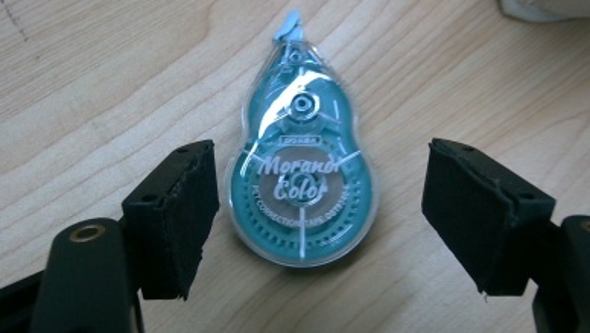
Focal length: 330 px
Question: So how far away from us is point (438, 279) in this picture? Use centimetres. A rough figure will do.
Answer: 12 cm

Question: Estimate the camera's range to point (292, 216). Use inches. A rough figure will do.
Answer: 4 in

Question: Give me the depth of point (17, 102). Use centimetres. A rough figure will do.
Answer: 13 cm

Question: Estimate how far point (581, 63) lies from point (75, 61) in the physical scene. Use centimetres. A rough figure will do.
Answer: 21 cm

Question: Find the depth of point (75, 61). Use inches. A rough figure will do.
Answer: 5 in

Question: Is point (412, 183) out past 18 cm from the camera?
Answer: No

